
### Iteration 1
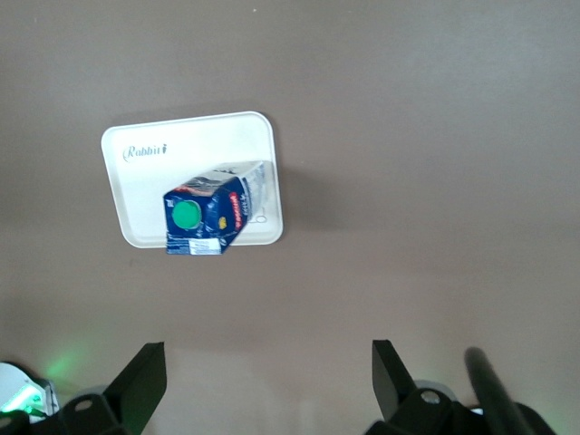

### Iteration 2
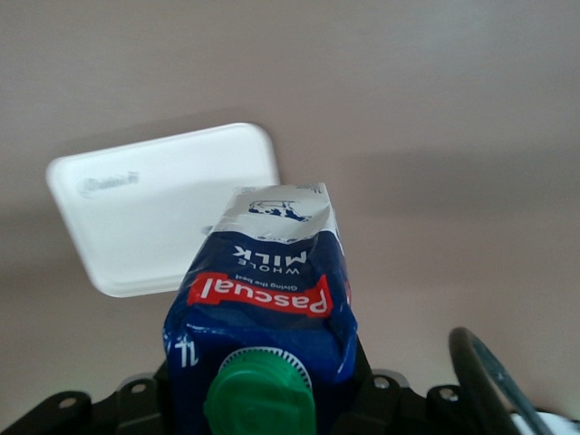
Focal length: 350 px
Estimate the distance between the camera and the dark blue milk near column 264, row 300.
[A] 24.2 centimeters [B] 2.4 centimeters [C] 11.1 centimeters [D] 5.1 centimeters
C
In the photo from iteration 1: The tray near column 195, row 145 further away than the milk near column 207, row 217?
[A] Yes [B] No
A
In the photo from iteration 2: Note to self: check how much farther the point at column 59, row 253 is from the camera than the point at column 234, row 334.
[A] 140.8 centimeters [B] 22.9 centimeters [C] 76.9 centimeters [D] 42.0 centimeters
D
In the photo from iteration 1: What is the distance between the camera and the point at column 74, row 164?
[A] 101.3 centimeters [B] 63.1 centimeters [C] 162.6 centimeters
B
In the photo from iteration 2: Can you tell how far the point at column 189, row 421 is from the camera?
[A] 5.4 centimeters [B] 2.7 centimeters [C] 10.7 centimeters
C
